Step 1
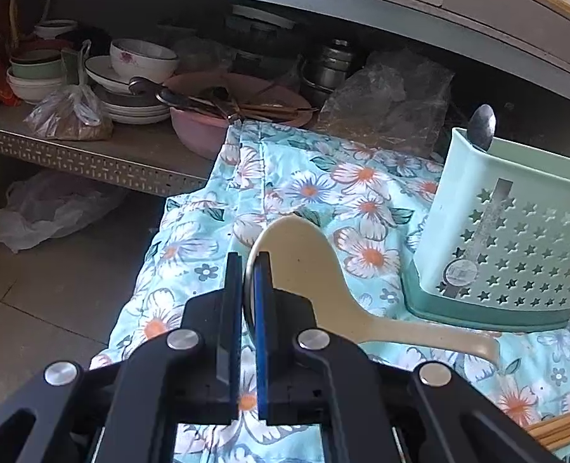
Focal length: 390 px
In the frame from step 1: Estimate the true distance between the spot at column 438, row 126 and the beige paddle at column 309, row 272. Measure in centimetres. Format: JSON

{"result_cm": 58.9}

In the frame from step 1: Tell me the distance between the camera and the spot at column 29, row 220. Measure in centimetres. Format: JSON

{"result_cm": 84.6}

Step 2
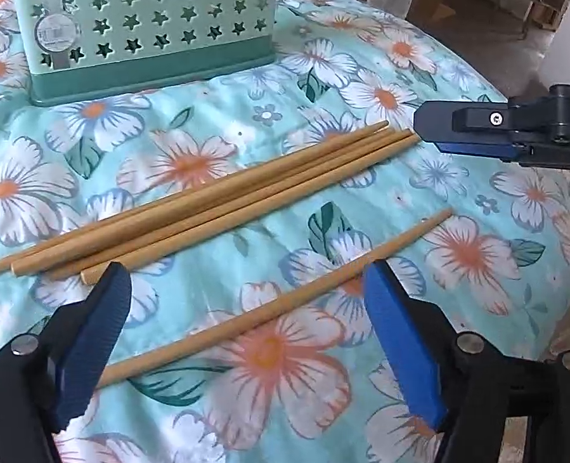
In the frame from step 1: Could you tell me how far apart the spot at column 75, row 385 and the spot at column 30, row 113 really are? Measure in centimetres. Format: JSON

{"result_cm": 73.8}

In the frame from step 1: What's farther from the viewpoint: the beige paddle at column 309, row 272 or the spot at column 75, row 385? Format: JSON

{"result": "beige paddle at column 309, row 272"}

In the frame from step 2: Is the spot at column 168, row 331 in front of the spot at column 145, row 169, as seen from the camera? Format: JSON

{"result": true}

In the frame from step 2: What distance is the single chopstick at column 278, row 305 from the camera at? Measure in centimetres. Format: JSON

{"result_cm": 16.5}

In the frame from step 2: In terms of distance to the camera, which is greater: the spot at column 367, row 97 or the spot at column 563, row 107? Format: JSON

{"result": "spot at column 367, row 97"}

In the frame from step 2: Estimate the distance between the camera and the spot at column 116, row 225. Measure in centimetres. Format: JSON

{"result_cm": 16.0}

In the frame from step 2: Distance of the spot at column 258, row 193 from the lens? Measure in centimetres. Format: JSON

{"result_cm": 19.7}

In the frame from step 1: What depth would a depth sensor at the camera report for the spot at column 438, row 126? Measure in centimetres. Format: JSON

{"result_cm": 63.4}

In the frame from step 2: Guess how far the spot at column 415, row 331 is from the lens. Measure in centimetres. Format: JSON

{"result_cm": 8.6}

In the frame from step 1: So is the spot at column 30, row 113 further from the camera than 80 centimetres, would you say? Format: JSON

{"result": false}

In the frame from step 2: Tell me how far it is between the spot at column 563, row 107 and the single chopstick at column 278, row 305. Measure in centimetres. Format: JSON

{"result_cm": 13.6}

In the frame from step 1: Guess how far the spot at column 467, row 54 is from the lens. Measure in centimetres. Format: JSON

{"result_cm": 43.8}

